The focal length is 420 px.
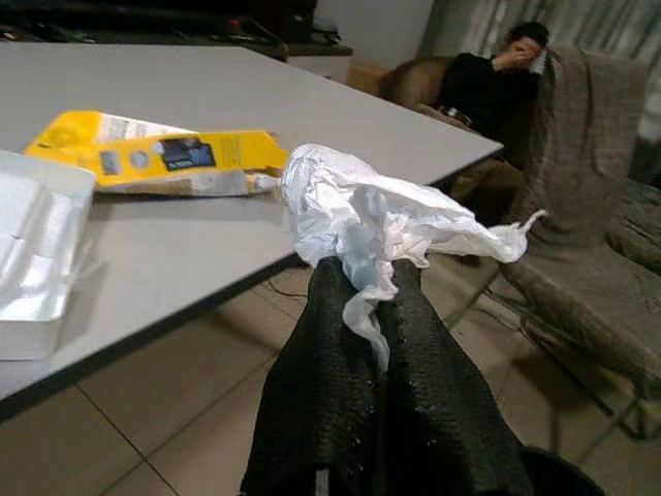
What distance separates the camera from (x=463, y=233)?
0.321 ft

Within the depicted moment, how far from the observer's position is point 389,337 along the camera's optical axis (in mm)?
65

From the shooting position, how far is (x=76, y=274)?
254 millimetres

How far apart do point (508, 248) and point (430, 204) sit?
0.022 meters

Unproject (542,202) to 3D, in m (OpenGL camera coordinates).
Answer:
(0.466, 0.095, -0.912)

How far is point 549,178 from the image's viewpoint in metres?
0.903

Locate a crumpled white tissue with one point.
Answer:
(383, 222)

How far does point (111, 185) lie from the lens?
1.035 ft

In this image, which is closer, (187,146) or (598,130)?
(187,146)

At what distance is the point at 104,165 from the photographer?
1.029ft

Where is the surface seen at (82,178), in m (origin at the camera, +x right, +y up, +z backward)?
(-0.175, 0.047, -0.288)

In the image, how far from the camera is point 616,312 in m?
0.820

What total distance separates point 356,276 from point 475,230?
3.4cm

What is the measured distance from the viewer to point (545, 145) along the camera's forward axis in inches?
34.33

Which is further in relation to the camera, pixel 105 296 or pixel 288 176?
pixel 105 296

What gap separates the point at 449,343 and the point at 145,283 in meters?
0.245

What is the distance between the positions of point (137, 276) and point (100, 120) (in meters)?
0.184

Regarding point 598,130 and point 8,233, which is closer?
point 8,233
